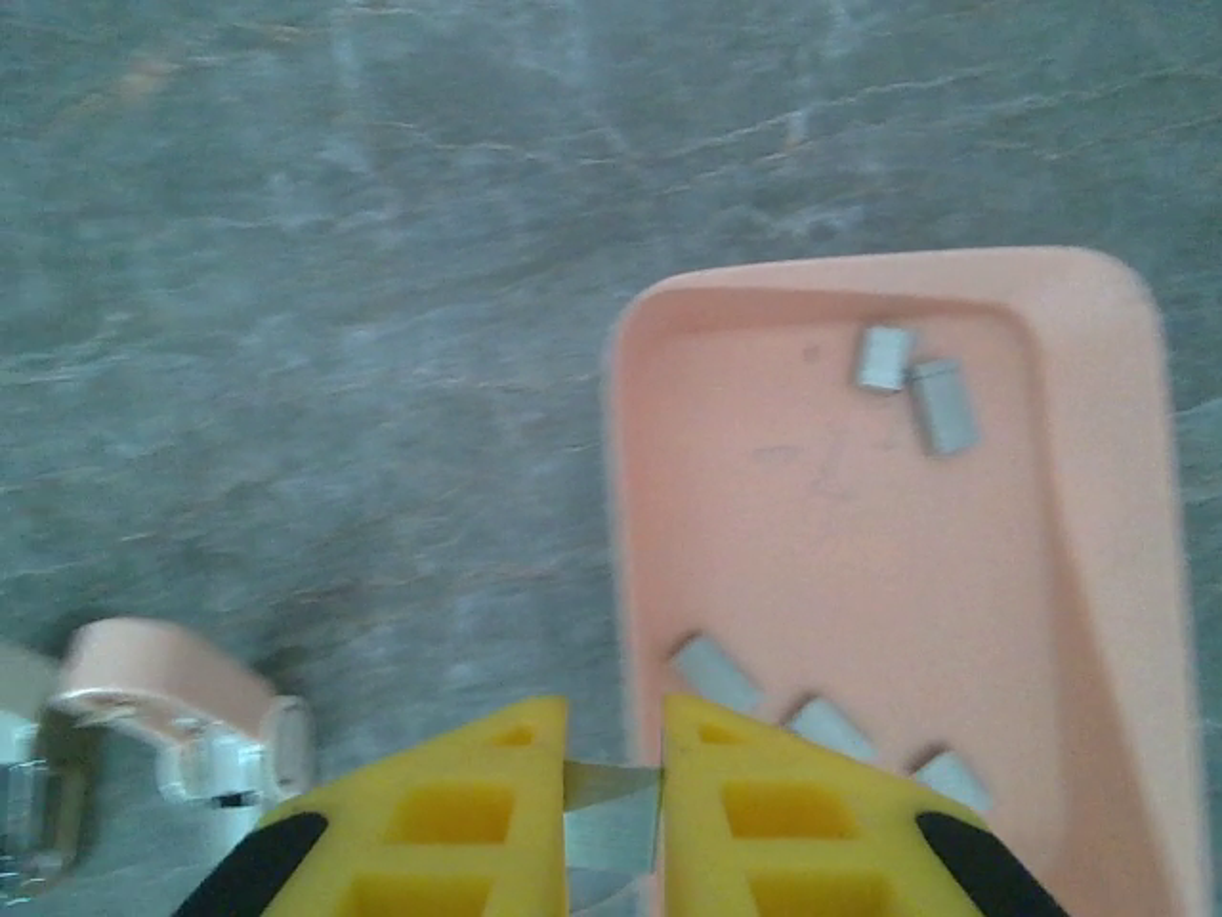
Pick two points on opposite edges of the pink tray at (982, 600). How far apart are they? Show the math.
Physical size ≈ 13.8 cm
Opposite edges: (624, 616), (1180, 575)
Apparent size = √((1180 - 624)² + (616 - 575)²) = 558 px
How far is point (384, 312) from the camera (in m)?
0.220
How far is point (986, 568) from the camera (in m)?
0.216
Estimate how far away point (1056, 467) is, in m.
0.210
